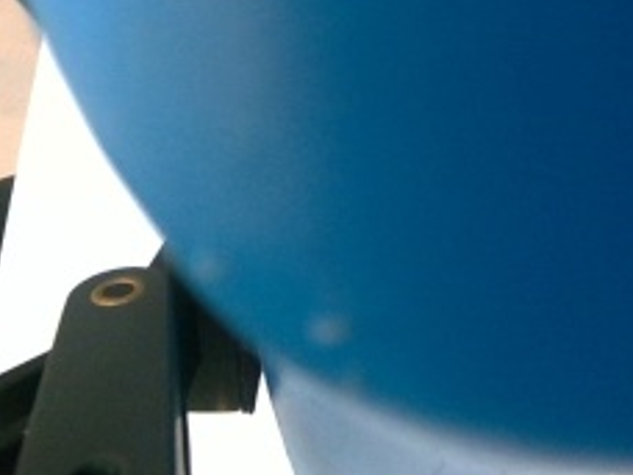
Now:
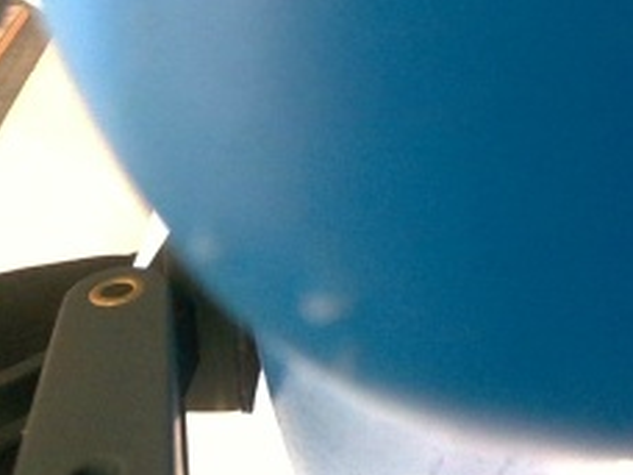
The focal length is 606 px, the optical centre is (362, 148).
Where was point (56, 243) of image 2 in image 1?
hidden
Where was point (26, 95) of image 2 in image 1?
out of view
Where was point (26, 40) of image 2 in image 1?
out of view
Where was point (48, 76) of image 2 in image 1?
out of view
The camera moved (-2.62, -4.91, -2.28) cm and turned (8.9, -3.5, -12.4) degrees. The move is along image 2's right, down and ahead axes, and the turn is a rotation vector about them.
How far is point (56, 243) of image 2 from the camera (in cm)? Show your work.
Match in image 1: hidden, so can't triangulate
Estimated depth: about 118.3 cm
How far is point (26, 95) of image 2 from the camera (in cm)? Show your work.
Match in image 1: out of view, so can't triangulate
Estimated depth: about 147.2 cm
